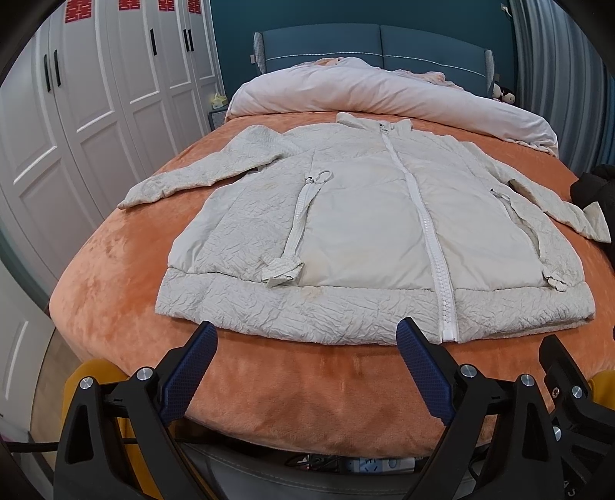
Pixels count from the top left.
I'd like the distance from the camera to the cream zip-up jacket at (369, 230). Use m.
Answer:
0.237
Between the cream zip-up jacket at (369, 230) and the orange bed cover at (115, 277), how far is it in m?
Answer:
0.367
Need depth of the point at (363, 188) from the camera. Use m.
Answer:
0.306
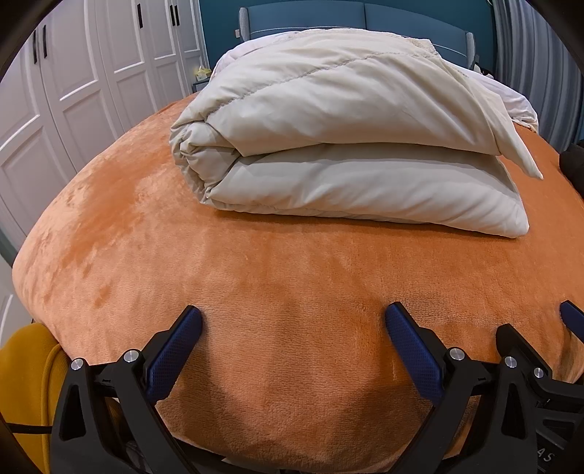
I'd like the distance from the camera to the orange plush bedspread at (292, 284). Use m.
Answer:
0.116
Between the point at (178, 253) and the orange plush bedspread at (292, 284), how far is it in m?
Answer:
0.077
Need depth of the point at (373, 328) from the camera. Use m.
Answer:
0.097
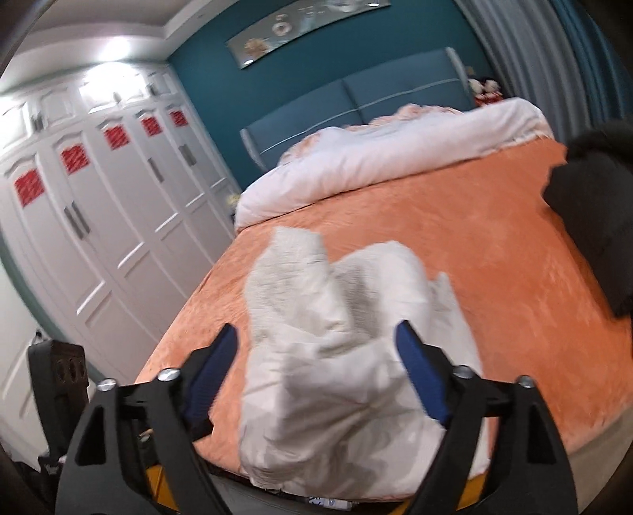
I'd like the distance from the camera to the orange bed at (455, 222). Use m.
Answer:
0.554
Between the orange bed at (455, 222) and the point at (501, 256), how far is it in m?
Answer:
0.190
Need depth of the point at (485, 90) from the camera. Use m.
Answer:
1.274
